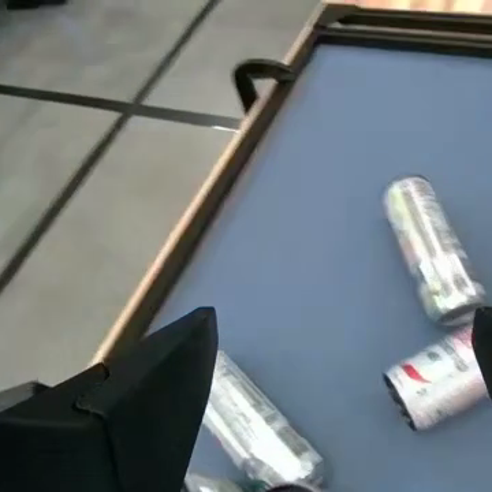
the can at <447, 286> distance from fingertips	32.3 centimetres
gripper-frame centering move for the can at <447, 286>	12.0 centimetres to the right and 11.7 centimetres down
